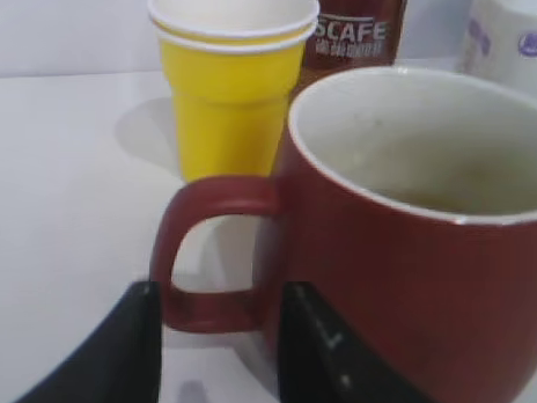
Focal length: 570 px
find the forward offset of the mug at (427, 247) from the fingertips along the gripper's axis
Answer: 1.4 cm
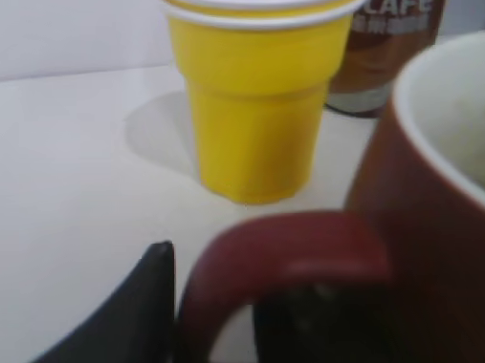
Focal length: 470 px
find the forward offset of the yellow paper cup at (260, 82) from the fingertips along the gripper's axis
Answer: 4.6 cm
